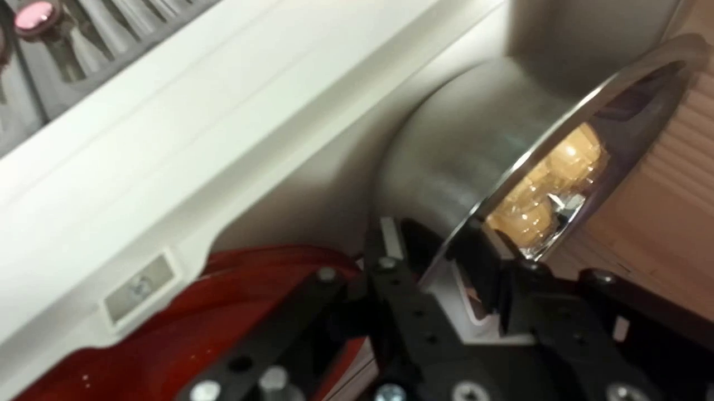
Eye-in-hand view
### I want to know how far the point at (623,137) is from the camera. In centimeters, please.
23.2 cm.

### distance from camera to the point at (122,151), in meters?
0.115 m.

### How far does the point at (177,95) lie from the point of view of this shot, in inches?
4.8 in.

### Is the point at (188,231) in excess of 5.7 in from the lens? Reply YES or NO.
NO.

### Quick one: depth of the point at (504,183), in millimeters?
137 mm.

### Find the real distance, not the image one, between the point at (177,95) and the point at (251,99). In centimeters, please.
2.6 cm.

